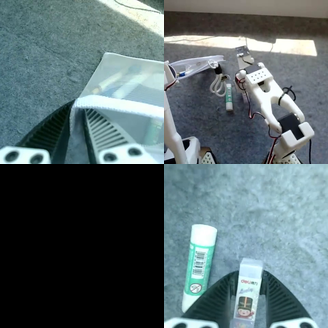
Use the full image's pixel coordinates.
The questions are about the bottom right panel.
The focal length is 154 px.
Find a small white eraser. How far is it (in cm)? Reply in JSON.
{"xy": [246, 291], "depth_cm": 11.5}
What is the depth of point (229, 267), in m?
0.144
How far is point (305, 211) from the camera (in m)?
0.129
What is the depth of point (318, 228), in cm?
13.2
